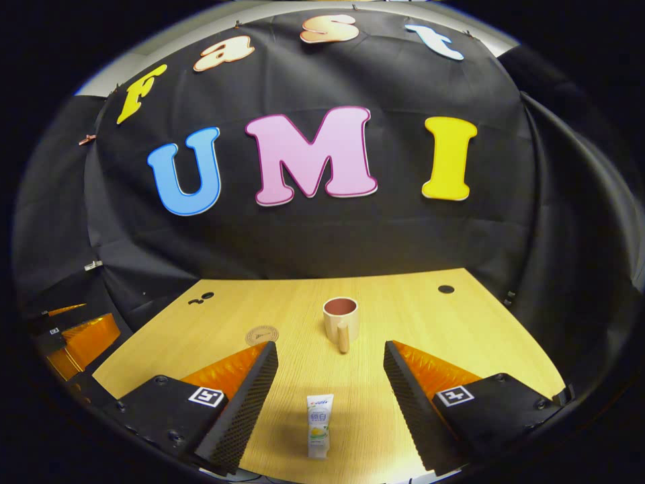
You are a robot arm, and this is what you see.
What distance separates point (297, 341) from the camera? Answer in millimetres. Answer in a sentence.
It's about 470 mm away.
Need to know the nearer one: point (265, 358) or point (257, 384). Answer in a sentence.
The closer one is point (257, 384).
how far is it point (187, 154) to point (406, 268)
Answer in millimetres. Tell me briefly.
Straight line: 868 mm.
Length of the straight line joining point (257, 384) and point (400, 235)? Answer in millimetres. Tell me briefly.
About 644 mm.
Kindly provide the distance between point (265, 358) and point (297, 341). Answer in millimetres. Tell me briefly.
Around 405 mm, point to point.
